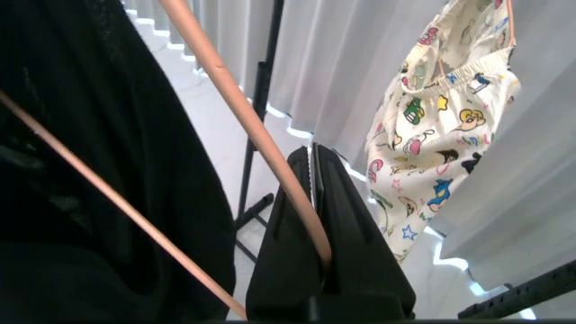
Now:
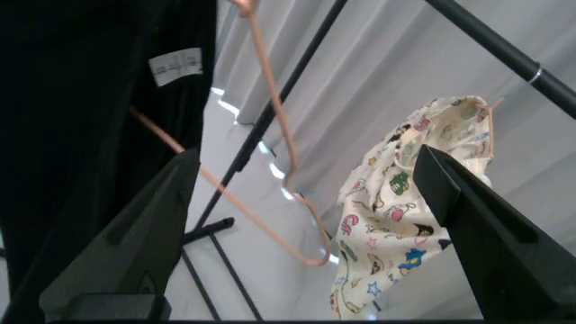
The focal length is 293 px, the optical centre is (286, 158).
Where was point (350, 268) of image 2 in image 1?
[389, 216]
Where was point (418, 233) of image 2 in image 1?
[445, 161]
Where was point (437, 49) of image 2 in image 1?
out of view
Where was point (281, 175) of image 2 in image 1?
[306, 135]
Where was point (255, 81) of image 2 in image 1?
[246, 50]
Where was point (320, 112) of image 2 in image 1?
[322, 57]
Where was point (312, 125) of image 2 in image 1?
[318, 74]
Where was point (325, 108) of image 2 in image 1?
[325, 52]
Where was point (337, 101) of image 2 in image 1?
[335, 39]
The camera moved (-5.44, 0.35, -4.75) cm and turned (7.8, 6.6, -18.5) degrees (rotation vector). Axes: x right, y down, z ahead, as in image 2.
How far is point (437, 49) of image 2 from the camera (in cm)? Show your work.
Same point in image 1: out of view, so can't triangulate
Depth by eye: about 109.0 cm
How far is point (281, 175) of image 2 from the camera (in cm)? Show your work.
Same point in image 1: (306, 135)
Lens distortion: small
Without the rotation = (306, 135) rotated by (-7.8, -6.6, 18.5) degrees = (273, 176)
Disparity in x = 273 - 281 = -8 px, too small to triangulate
Depth by eye: about 174.5 cm
